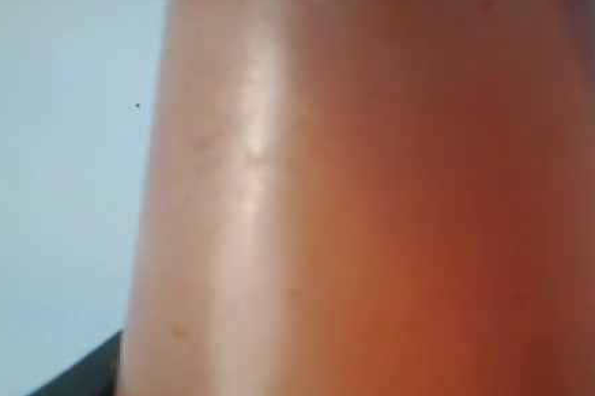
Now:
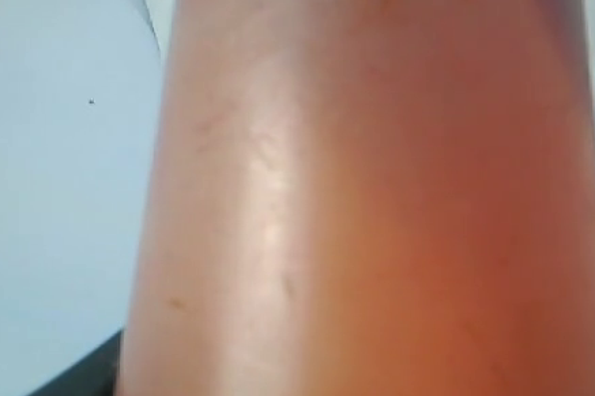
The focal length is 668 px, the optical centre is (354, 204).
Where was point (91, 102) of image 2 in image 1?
[136, 104]
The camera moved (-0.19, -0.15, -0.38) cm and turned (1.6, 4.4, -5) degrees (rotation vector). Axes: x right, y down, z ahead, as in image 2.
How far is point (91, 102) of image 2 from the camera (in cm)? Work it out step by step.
In image 1: (136, 104)
Lens distortion: small
Corrected for the turn = (136, 104) rotated by (-1.6, -4.4, 5) degrees = (88, 99)
Parallax in x = 88 - 91 = -3 px, too small to triangulate
Depth ~ 47.8 cm
